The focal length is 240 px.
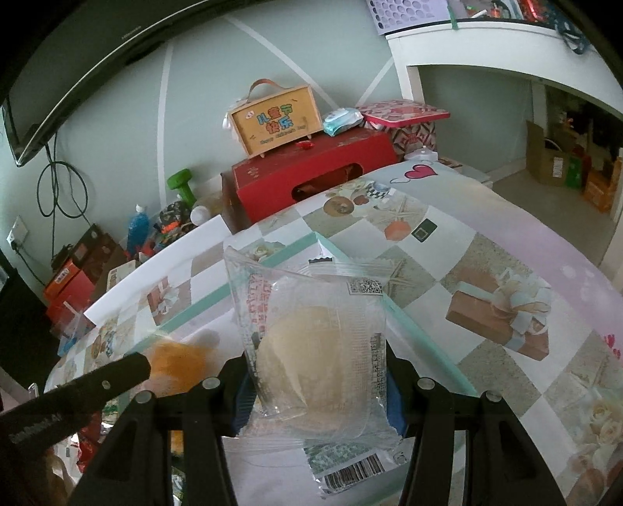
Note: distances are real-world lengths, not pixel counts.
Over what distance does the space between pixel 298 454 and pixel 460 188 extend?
1.169 ft

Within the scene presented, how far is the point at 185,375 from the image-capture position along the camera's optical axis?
0.15m

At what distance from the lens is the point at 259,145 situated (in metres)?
0.50

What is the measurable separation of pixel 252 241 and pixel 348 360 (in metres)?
0.28

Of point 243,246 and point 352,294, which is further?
point 243,246

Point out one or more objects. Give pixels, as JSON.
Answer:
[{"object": "clear packet", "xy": [315, 350]}]

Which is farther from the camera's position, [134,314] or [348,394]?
[134,314]

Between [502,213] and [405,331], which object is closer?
[405,331]

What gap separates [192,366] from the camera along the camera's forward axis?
0.15 m

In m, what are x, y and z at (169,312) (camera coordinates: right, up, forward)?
(-0.204, -0.053, 0.288)

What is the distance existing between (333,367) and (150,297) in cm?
36.6

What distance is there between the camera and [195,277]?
31.8 centimetres

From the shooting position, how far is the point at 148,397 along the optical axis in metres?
0.06

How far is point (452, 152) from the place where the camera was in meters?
0.77

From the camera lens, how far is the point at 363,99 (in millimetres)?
578

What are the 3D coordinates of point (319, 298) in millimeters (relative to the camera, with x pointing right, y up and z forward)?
(2, -9, 92)

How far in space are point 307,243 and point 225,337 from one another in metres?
0.13

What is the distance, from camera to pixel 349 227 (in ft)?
0.94
